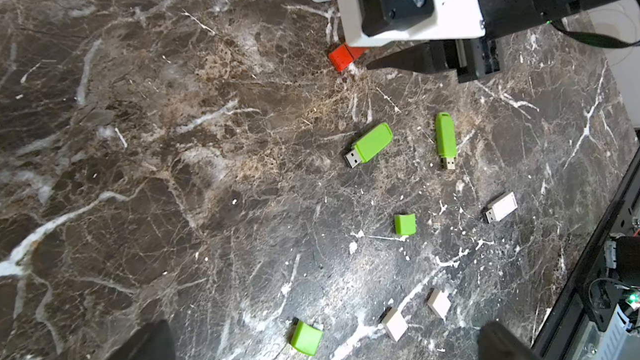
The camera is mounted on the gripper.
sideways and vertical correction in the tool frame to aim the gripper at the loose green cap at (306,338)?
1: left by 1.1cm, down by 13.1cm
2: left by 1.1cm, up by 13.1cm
1

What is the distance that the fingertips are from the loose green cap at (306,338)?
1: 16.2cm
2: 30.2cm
1

